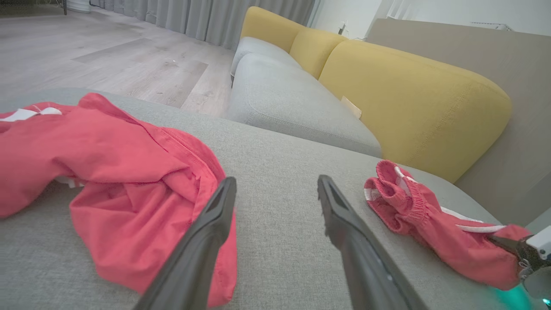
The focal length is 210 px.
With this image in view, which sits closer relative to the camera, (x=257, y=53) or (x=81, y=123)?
(x=81, y=123)

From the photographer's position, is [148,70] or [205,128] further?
[148,70]

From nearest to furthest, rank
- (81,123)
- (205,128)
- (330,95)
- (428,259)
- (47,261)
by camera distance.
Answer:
(47,261)
(81,123)
(428,259)
(205,128)
(330,95)

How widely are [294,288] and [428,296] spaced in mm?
169

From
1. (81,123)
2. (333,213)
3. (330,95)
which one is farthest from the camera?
(330,95)

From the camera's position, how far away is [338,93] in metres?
1.287

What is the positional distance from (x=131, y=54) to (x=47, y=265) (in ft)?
6.740

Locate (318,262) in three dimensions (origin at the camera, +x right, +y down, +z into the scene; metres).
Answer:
(0.045, 0.103, 0.218)

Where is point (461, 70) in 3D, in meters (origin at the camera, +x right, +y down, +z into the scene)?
(0.640, -0.323, 0.693)

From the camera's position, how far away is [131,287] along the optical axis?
0.144 m

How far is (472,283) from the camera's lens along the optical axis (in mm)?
274

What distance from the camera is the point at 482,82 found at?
62.9 cm

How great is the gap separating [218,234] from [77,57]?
1867 millimetres

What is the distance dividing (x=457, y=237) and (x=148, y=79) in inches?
66.25

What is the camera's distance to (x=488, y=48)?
32.57 inches

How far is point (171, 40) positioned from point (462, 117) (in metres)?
2.976

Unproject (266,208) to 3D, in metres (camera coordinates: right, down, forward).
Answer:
(-0.011, 0.052, 0.250)

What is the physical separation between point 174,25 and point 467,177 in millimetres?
3806

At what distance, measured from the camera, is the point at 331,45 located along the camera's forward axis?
1.565 metres

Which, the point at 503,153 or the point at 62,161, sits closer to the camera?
the point at 62,161

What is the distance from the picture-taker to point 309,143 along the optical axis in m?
0.475

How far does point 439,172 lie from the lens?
0.779 meters

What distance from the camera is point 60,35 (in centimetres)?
148.5
